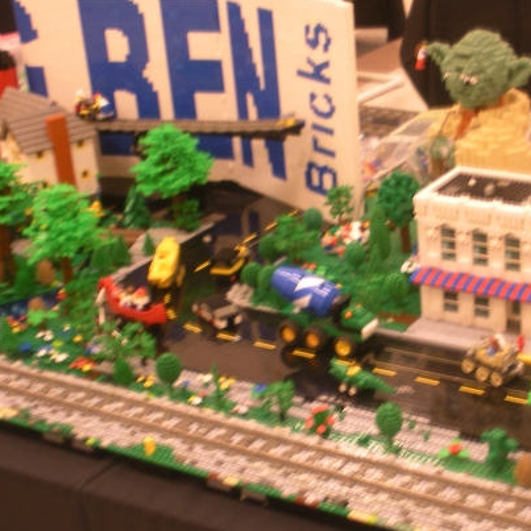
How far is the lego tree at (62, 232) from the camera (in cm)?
195.4
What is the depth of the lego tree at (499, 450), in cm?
142.5
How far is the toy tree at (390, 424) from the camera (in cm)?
147.3
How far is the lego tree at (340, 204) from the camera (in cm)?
214.5
